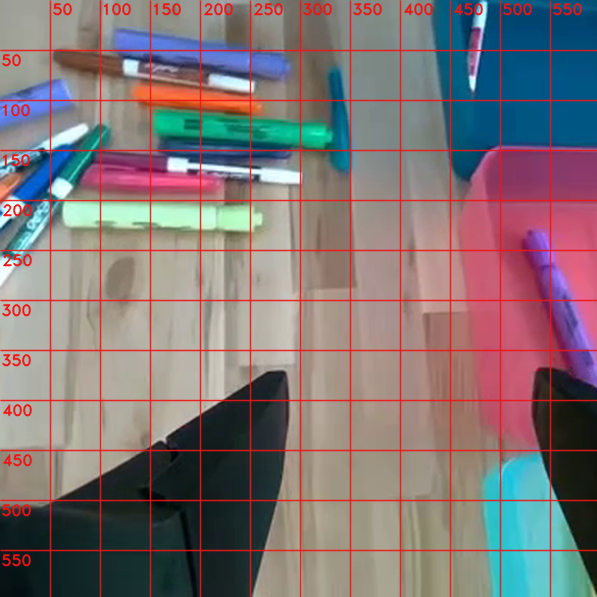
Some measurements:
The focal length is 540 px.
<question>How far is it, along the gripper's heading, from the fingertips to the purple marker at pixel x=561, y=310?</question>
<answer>24.9cm</answer>
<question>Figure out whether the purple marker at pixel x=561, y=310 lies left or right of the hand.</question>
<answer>right</answer>
